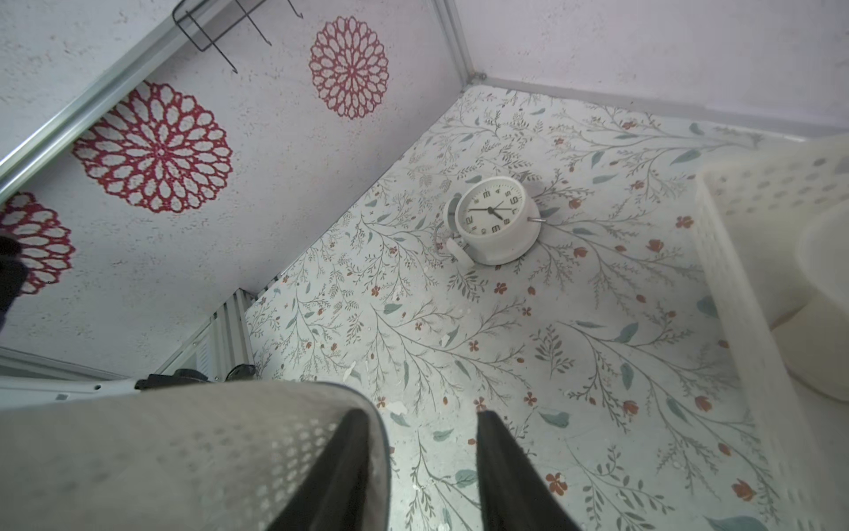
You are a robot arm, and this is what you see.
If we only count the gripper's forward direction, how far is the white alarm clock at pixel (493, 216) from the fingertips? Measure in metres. about 0.329 m
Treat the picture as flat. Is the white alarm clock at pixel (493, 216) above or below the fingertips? above
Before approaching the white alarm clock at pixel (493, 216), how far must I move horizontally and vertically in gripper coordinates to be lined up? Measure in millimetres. right by 97 mm; down by 44 mm
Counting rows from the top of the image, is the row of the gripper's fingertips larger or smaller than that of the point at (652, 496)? smaller
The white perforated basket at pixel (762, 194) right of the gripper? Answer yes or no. yes
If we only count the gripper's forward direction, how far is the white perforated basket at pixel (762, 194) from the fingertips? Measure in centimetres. about 21.2 cm
